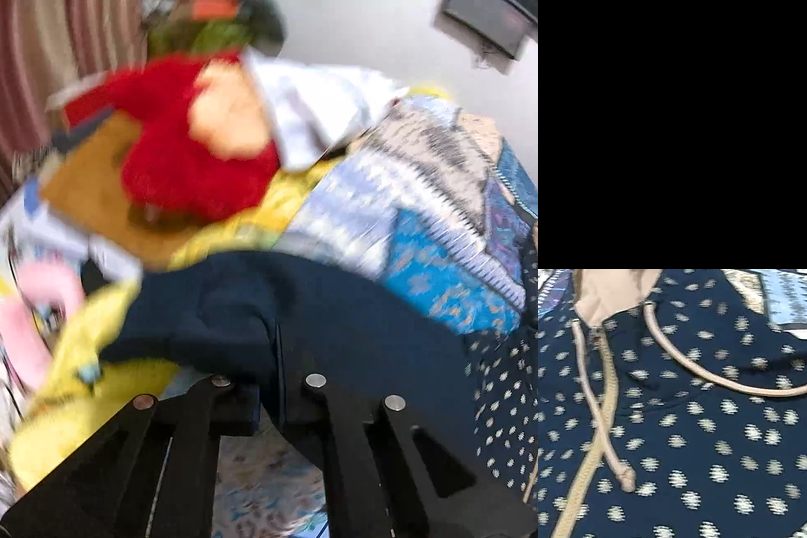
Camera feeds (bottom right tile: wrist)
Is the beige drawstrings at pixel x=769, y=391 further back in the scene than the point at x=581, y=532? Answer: Yep.
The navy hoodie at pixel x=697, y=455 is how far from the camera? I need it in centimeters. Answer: 20.6cm.
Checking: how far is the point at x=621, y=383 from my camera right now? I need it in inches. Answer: 10.3in.
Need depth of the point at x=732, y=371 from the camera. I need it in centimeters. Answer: 23.4cm.
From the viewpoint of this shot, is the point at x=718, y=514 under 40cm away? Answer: Yep.
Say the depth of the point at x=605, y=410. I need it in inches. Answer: 10.1in.
